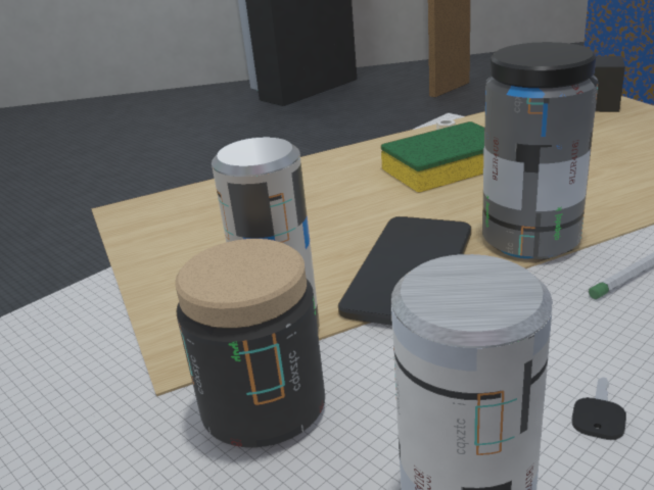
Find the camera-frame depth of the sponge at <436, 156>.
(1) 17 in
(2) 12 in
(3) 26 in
3
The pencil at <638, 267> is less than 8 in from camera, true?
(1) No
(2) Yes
1
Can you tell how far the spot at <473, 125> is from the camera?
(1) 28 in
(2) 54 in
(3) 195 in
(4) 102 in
1
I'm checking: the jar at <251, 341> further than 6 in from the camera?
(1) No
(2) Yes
2
